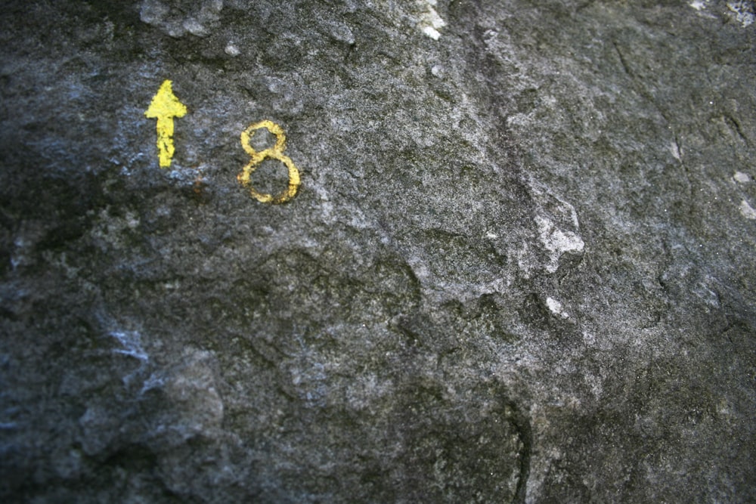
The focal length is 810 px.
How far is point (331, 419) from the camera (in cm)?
88.2
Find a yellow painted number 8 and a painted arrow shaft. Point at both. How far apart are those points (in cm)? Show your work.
Yellow painted number 8: pixel (268, 156), depth ≈ 92.6 cm
Painted arrow shaft: pixel (165, 120), depth ≈ 90.8 cm
Gap in the image plane ≈ 11.9 cm
Depth gap = 92.6 - 90.8 = 1.8 cm
Total distance = sqrt(gap in the image plane^2 + depth gap^2) = sqrt(11.9^2 + 1.8^2) = 12.0 cm
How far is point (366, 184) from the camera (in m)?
0.942
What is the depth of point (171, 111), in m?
0.914
